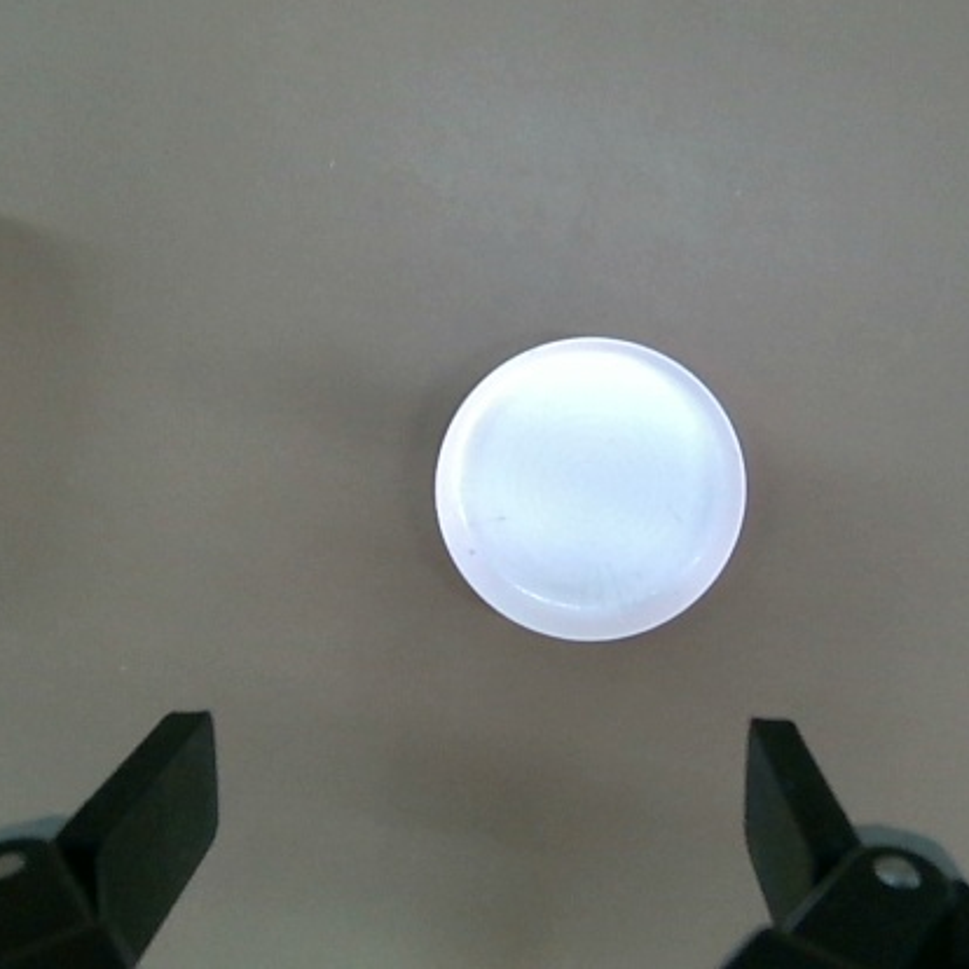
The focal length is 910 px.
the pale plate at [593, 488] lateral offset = right: 42 mm
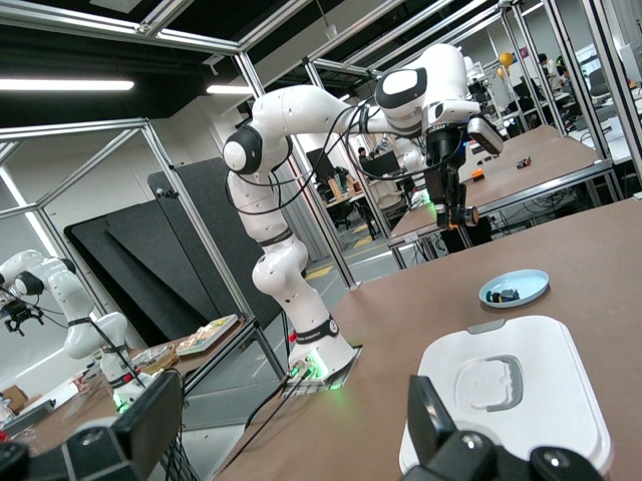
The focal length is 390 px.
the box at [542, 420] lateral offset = right: 264 mm
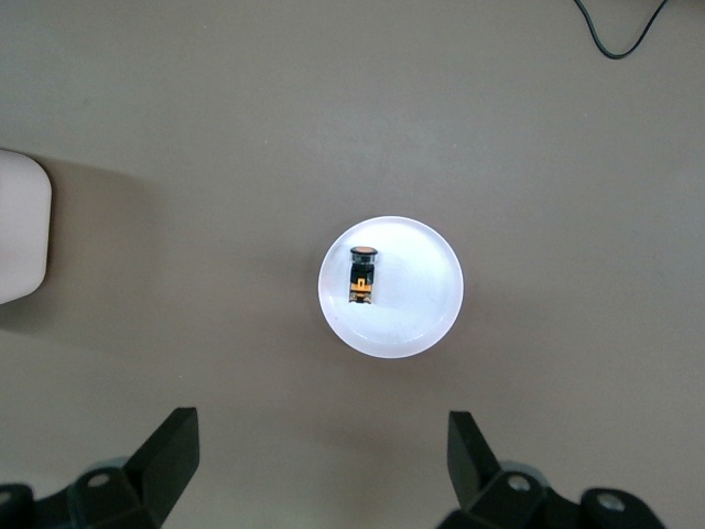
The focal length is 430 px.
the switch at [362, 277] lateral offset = right: 24 mm
